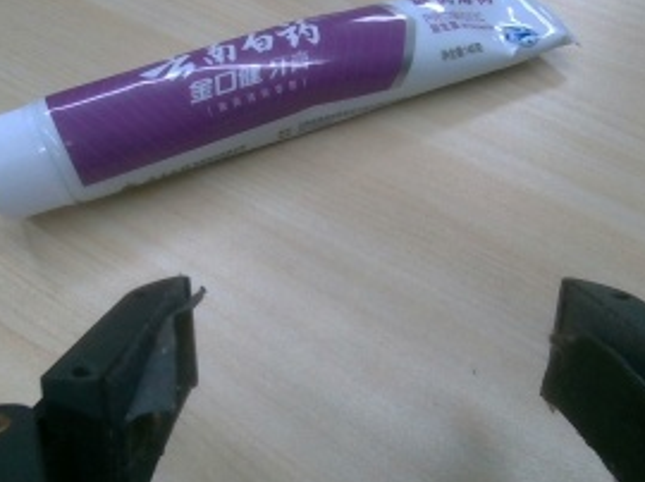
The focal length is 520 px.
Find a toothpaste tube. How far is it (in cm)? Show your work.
Position in the image: (285, 79)
Edges: (248, 35), (281, 140)
Apparent size = sqrt((281 - 248)**2 + (140 - 35)**2) = 110 px
Physical size ~ 3.2 cm
Distance = focal length * physical size / apparent size = 520 * 3.2 / 110 = 15.1 cm
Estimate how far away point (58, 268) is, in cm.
15.0
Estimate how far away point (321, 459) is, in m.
0.12
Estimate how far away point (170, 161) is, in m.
0.15
